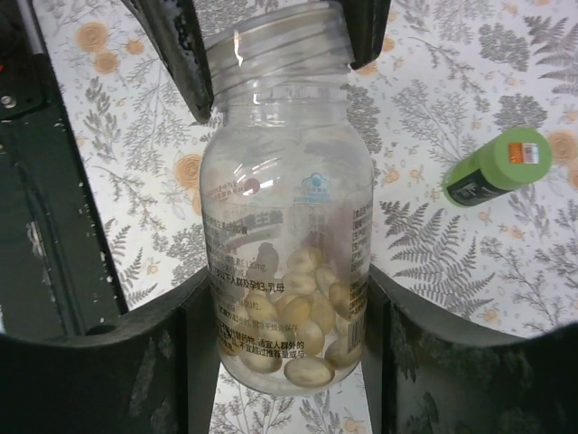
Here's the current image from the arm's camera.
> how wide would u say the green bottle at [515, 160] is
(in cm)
I'd say 4.7 centimetres.
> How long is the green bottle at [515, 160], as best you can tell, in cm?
My estimate is 10.8 centimetres.
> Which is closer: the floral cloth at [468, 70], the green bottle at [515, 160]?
The green bottle, by the look of it.
